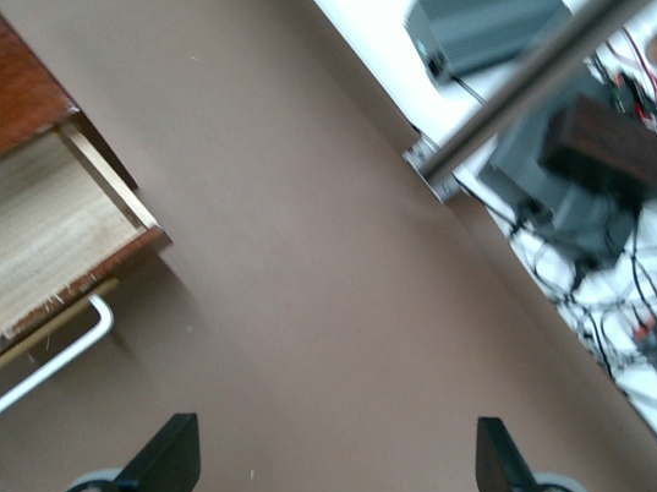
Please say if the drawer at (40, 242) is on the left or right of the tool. Left.
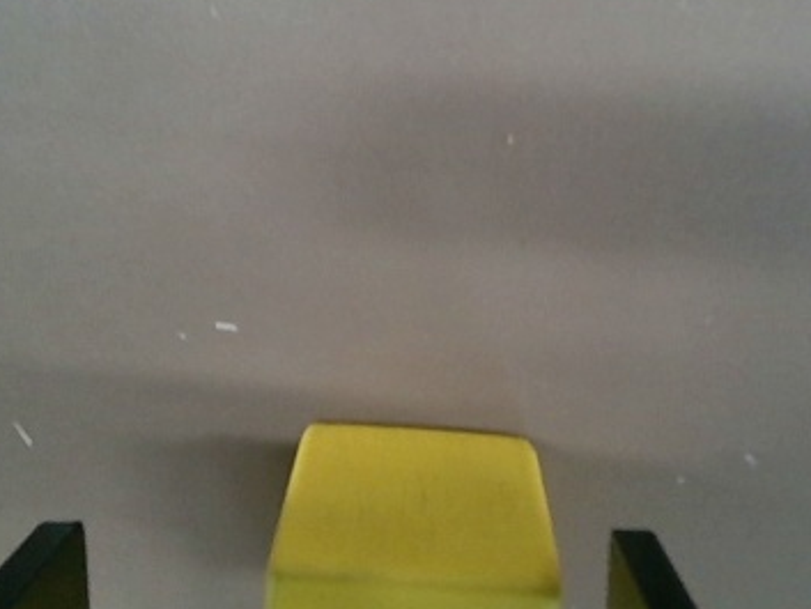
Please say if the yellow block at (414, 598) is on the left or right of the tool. Right.
